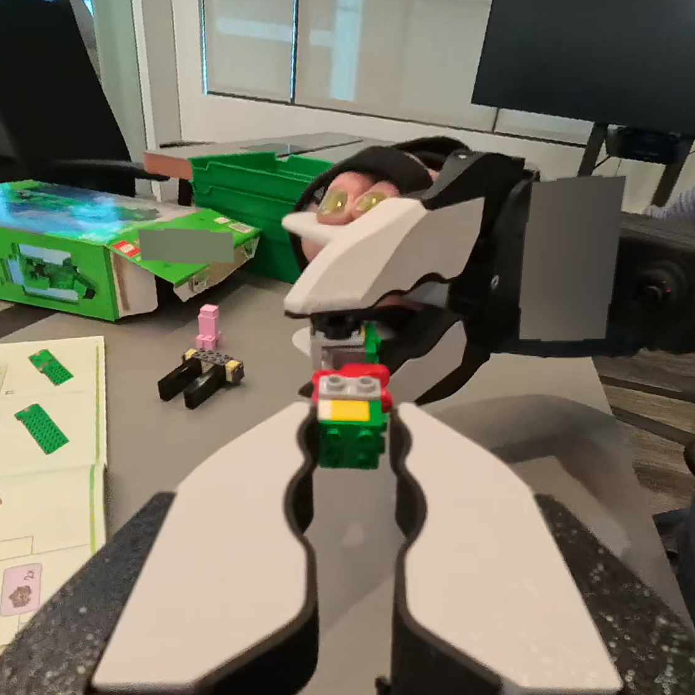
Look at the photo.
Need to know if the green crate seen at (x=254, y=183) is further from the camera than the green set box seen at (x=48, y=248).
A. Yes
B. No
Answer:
A
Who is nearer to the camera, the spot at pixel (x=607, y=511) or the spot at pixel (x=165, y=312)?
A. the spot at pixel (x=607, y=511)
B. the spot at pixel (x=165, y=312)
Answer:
A
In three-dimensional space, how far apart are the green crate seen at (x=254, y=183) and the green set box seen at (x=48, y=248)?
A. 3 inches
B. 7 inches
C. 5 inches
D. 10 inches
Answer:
D
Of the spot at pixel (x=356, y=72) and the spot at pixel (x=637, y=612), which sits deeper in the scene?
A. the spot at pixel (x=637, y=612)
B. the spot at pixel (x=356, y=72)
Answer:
B
